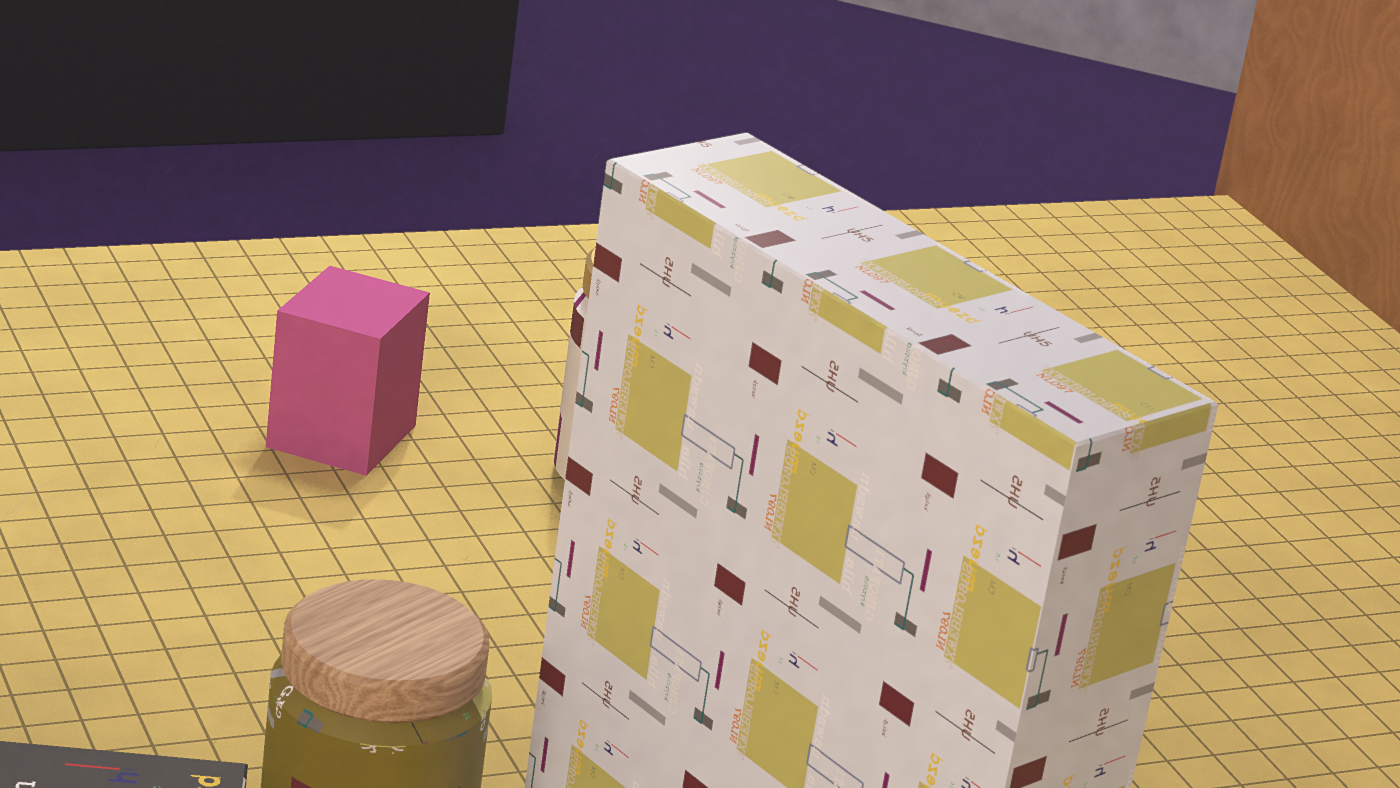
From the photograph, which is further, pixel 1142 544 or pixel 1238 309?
pixel 1238 309

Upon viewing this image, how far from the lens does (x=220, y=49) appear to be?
380.2cm

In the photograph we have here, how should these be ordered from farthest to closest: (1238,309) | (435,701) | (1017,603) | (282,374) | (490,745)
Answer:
(1238,309) → (282,374) → (490,745) → (435,701) → (1017,603)

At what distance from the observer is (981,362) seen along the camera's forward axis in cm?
85.2

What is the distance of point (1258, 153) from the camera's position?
170.8 centimetres

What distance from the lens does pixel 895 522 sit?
876 millimetres

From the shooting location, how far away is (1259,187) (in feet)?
5.607

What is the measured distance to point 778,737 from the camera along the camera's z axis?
3.059ft

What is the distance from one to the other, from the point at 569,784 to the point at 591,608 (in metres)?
0.063

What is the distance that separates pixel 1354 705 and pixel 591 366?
44.3 cm

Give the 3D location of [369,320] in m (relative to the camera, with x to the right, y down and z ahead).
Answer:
(-0.133, -0.030, 1.323)

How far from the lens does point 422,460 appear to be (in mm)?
1356

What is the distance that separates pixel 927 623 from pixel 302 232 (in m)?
2.855

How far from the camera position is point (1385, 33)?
1600 millimetres

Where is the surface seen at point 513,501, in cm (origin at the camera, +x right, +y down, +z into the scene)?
(-7.6, 4.4, 133.5)

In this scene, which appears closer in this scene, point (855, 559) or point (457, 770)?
point (855, 559)

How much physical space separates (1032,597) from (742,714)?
0.432ft

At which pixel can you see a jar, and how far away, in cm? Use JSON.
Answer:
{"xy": [378, 691], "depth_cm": 96.4}
